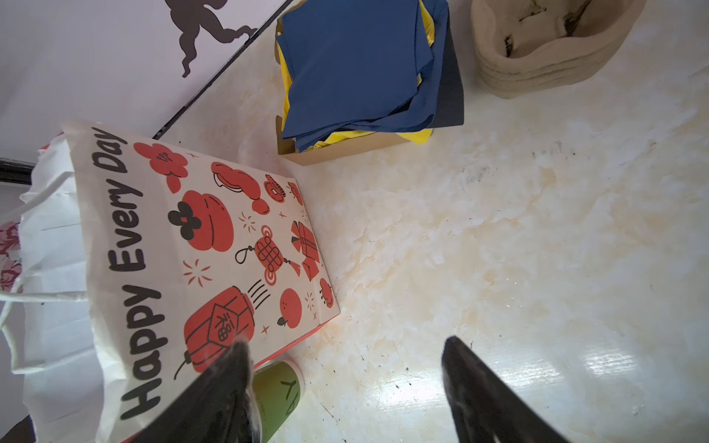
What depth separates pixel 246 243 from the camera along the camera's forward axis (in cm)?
24.3

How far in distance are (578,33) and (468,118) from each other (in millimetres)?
107

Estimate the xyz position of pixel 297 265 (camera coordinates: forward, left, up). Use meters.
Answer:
(0.296, 0.057, -0.061)

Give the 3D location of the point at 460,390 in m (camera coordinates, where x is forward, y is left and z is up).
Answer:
(0.082, -0.038, -0.055)

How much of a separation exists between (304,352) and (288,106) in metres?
0.350

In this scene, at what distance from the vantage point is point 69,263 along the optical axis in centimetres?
22.8

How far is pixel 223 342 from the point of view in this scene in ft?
0.608

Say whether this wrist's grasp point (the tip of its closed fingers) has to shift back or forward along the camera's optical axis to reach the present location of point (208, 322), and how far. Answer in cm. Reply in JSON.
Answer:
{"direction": "forward", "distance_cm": 8.5}

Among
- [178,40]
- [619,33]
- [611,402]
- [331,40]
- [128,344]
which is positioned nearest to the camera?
[128,344]

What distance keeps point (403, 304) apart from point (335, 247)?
118 millimetres

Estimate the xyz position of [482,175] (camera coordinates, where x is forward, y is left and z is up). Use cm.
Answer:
(28.4, -15.8, 3.7)

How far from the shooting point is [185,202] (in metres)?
0.208

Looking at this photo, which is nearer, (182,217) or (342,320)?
(182,217)

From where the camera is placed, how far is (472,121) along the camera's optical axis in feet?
0.962

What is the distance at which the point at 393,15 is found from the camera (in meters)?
0.288

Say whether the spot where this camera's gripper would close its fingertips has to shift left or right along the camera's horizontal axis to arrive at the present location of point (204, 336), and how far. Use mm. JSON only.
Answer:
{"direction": "left", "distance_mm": 97}

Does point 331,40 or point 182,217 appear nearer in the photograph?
point 182,217

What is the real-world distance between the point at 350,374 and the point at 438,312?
0.480 feet

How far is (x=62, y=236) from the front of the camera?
0.757ft

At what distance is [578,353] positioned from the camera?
0.234 metres

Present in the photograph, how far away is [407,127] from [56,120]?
2.540 feet

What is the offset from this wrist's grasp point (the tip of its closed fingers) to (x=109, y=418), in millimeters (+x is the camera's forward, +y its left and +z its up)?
(31, 118, -48)

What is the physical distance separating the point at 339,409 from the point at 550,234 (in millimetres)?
330

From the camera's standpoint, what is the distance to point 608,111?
0.782 ft

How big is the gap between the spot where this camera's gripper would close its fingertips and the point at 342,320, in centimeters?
27.4

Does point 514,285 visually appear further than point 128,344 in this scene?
Yes

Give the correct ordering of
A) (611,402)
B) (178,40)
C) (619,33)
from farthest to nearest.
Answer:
(178,40), (611,402), (619,33)
